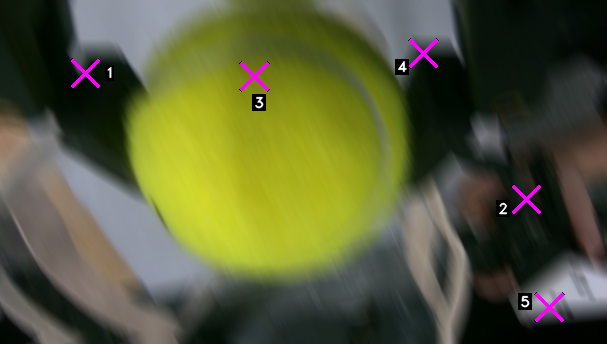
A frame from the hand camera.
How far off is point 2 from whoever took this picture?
0.26 m
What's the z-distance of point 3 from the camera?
0.06 m
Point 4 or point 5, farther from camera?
point 5
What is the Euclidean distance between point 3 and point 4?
0.05 m
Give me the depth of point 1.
0.08 m
